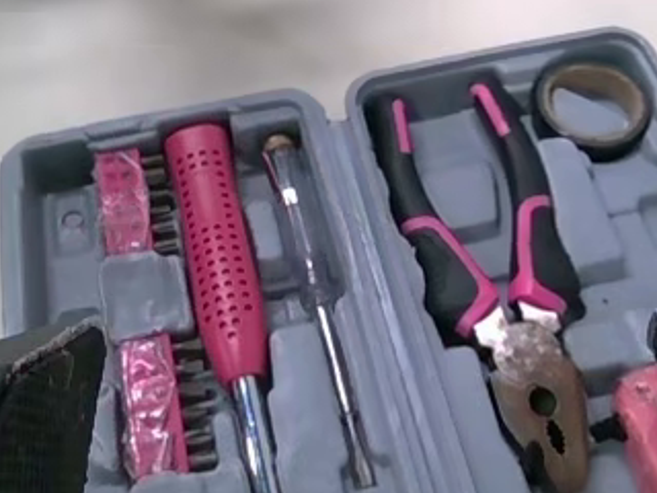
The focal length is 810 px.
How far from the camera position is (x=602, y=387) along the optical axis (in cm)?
24.7

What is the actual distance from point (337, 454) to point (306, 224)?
0.266 ft

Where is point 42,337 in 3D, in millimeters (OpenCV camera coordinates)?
(-32, 10, 88)

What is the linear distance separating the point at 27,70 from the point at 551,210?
0.710 feet

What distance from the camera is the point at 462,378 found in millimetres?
244

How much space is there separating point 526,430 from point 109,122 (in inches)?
7.11

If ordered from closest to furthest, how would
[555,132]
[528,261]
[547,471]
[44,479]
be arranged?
[44,479], [547,471], [528,261], [555,132]

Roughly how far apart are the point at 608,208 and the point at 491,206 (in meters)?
0.040

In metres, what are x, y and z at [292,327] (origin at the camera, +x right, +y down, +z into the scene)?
(-0.011, 0.026, 0.257)

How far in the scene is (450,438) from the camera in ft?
0.757

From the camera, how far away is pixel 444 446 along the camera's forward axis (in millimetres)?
231

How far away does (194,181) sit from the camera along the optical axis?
283 mm

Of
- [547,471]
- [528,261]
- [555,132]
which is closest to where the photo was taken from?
[547,471]

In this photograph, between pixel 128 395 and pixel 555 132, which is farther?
pixel 555 132

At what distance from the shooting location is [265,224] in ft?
0.922

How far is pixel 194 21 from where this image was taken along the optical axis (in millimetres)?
343

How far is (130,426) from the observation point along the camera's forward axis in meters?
0.240

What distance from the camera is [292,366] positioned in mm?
250

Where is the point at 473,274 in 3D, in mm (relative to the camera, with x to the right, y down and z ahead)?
(47, 9, 260)

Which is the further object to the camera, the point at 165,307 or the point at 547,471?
the point at 165,307

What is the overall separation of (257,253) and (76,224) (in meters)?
0.068

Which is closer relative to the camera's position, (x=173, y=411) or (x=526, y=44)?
(x=173, y=411)

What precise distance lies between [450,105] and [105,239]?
13.5 centimetres
